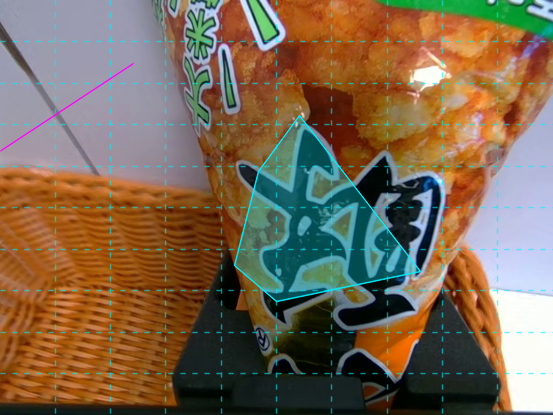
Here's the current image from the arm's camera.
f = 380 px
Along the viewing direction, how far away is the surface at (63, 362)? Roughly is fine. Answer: 23 centimetres
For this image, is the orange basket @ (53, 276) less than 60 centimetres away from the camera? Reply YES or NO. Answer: YES
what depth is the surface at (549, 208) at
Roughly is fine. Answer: 20 centimetres
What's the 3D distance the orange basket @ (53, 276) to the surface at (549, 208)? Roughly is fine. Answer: 30 centimetres
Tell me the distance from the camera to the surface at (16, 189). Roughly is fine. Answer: 21 centimetres
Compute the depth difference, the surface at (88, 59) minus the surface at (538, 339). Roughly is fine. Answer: -10 centimetres
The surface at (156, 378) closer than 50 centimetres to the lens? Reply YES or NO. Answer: YES
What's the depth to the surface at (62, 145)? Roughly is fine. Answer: 20 centimetres
